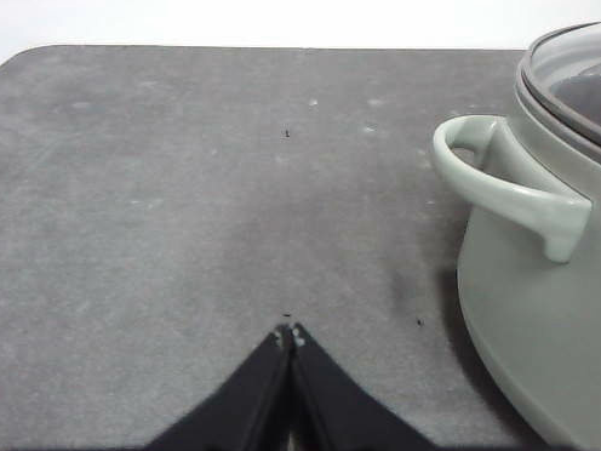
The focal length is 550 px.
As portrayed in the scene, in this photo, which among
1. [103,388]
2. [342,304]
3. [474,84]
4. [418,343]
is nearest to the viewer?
[103,388]

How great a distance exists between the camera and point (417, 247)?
36.6cm

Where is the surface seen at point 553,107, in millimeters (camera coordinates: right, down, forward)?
(91, -42, 201)

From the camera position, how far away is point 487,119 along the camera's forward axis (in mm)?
236

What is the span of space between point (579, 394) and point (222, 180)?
303 mm

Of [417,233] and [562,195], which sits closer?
[562,195]

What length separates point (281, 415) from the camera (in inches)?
4.28

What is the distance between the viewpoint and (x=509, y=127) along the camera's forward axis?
0.743ft

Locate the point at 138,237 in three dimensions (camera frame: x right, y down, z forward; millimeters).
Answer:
(-109, 8, 368)

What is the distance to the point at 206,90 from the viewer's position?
1.967ft

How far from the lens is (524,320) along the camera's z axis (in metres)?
0.217

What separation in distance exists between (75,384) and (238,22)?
1.881 feet

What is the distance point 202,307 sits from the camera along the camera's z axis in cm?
31.3

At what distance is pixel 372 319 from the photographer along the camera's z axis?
0.309m

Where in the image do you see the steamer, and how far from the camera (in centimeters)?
(571,291), 19.3 centimeters

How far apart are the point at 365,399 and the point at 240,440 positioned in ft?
0.077

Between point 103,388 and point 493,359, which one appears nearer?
point 493,359

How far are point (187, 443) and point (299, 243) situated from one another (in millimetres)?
290
